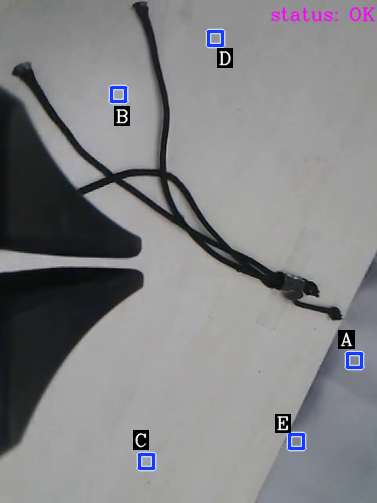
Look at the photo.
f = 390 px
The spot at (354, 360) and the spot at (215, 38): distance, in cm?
43.7 centimeters or so.
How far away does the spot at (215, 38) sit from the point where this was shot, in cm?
Somewhere near 42.5 centimeters.
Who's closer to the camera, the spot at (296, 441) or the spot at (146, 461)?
The closer one is the spot at (146, 461).
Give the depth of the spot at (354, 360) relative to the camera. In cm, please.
Maybe 52.7 centimeters.
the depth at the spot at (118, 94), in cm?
38.9 centimeters, roughly.
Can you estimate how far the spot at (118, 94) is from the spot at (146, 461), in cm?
~40.2 centimeters
